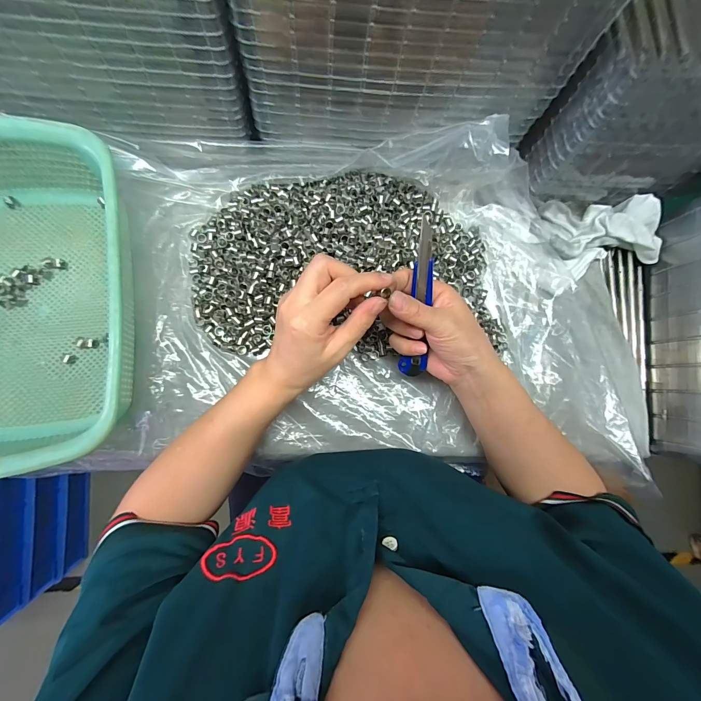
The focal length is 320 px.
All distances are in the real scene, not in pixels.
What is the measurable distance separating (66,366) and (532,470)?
0.479 m

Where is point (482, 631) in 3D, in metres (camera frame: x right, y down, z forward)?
(0.065, 0.138, 0.159)

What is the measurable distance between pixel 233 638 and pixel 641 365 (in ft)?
1.581

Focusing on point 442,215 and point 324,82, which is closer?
point 324,82

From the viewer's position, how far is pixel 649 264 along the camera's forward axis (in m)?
0.389

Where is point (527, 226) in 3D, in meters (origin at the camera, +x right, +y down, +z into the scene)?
(0.212, -0.149, 0.388)

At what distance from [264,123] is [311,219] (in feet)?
0.323

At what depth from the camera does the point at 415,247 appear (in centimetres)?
38.4

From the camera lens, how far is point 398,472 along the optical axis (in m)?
0.289

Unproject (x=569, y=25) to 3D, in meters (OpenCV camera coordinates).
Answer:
(0.163, -0.243, 0.242)

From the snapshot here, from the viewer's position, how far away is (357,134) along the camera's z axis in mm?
336

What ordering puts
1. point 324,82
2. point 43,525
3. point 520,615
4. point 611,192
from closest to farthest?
point 520,615
point 324,82
point 611,192
point 43,525

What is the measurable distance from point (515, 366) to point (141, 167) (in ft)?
1.486

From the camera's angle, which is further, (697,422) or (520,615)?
(697,422)

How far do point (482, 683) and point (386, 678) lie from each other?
45 mm

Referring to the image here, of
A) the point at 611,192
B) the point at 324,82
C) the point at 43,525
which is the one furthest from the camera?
the point at 43,525

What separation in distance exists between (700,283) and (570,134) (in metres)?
0.217

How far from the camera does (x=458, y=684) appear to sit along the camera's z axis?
0.153 m

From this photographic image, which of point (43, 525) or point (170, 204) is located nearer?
point (170, 204)

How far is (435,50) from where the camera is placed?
25.1cm

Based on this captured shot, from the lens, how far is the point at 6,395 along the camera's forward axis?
0.318 meters

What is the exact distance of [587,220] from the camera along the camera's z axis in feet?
1.264

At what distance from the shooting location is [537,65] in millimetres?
272
